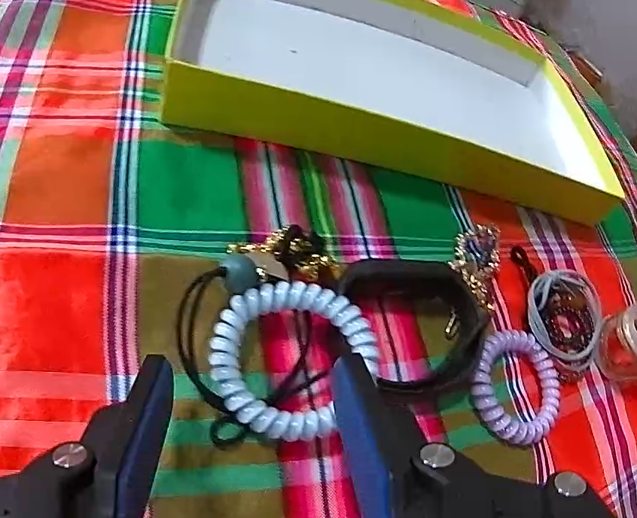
- In the actual world, the point at 620,122 is how far from the yellow box located at 379,129? Reply in plain English.
- Roughly 146.9 centimetres.
- Are the camera and the yellow box located at 379,129 separated by more than 12 centimetres?
- Yes
- Find the distance between the point at 109,418 and the camera. Reply in plain English.
- About 8.7 centimetres.
